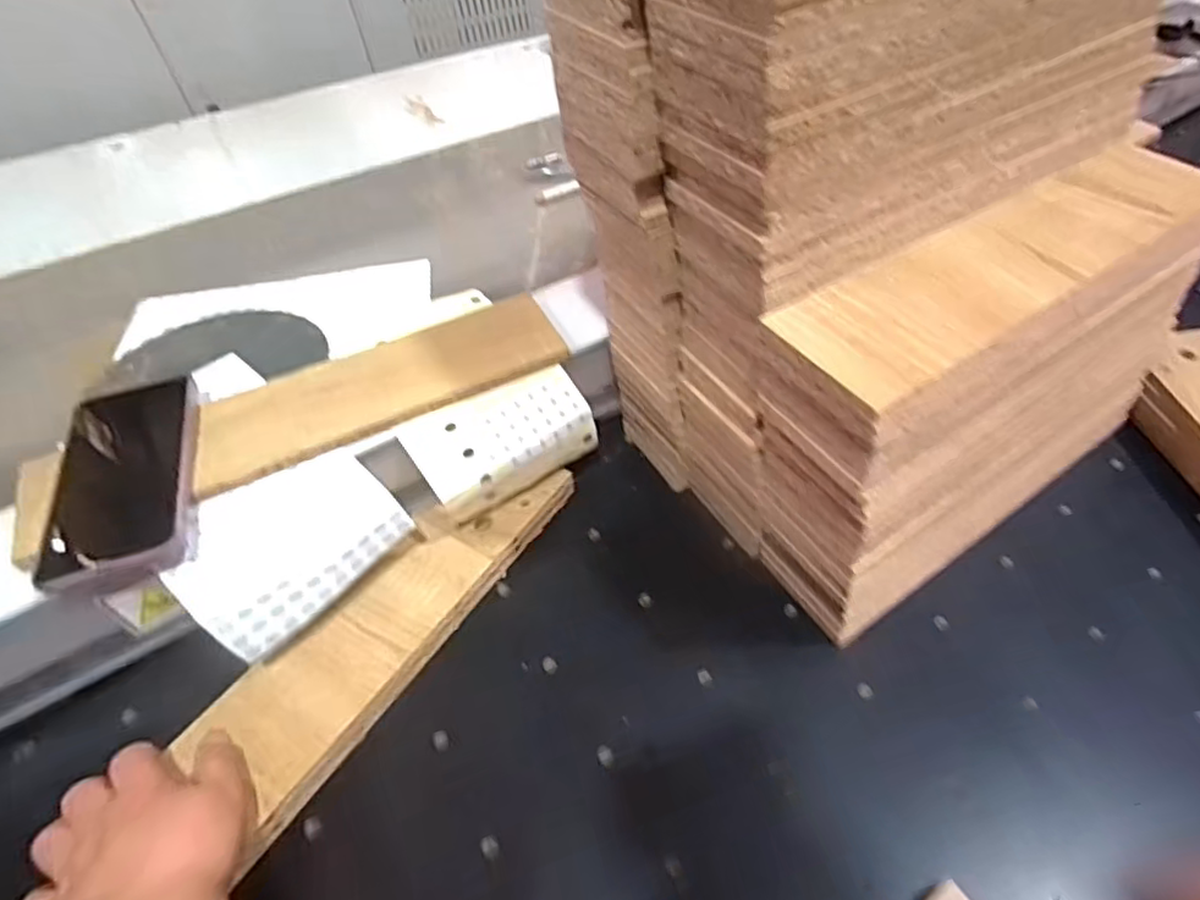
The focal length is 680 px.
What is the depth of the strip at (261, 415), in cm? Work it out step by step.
Opposite edges: (15, 519), (551, 315)
Real size ≈ 43.6 cm
Apparent size = √((551 − 15)² + (519 − 315)²) = 574 px
Depth = focal length × real size ÷ apparent size = 680 × 43.6 ÷ 574 = 51.7 cm
